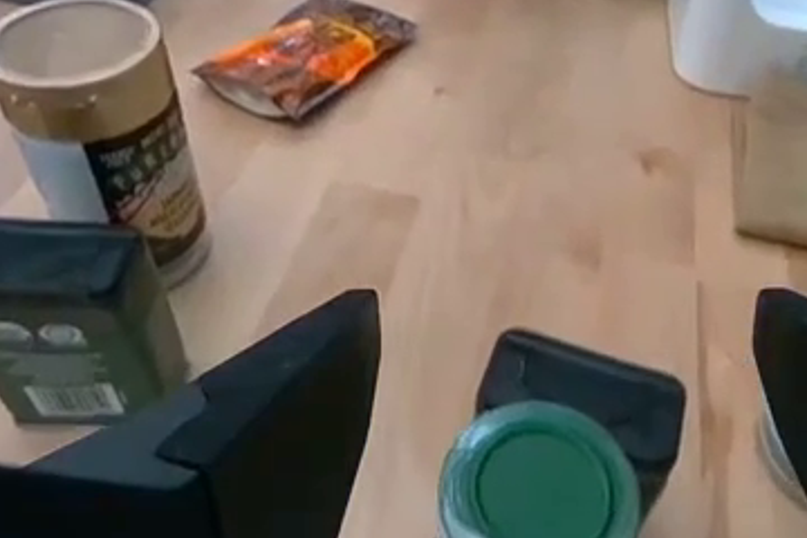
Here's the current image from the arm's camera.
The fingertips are 0.173 metres off the work surface.
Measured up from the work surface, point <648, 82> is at 0.000 metres.
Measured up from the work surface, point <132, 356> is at 0.048 metres.
